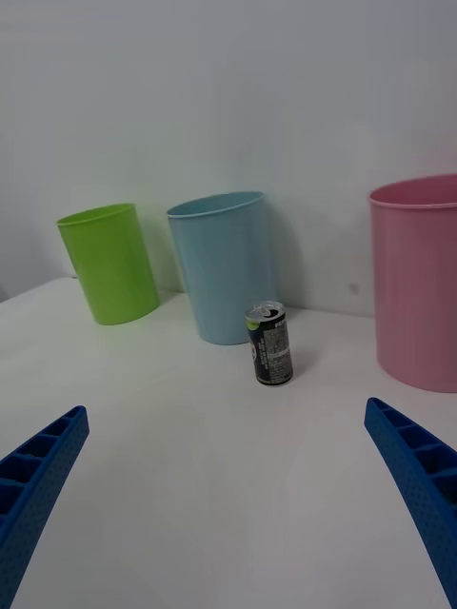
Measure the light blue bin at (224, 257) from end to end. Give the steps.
Physical size ≈ 26.4 cm
Opposite edges: (214, 196), (241, 342)
Apparent size = sqrt((241 - 214)^2 + (342 - 196)^2) = 148 px
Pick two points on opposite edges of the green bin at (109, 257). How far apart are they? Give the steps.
Physical size ≈ 14.5 cm
Opposite edges: (76, 273), (146, 255)
Apparent size = sqrt((146 - 76)^2 + (273 - 255)^2) = 72 px
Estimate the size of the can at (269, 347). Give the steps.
Physical size ≈ 11.0 cm
Opposite edges: (263, 302), (274, 384)
Apparent size = sqrt((274 - 263)^2 + (384 - 302)^2) = 83 px
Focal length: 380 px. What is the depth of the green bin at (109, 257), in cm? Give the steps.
Depth = focal length * physical size / apparent size = 380 * 14.5 / 72 = 76.5 cm
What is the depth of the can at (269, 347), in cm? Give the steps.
Depth = focal length * physical size / apparent size = 380 * 11.0 / 83 = 50.4 cm
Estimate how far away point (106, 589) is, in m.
0.30
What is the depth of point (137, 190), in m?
0.81
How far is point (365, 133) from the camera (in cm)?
50.6
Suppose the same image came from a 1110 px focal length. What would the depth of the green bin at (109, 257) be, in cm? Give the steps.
Depth = focal length * physical size / apparent size = 1110 * 14.5 / 72 = 223.5 cm
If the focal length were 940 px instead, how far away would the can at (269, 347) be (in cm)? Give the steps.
Depth = focal length * physical size / apparent size = 940 * 11.0 / 83 = 124.6 cm
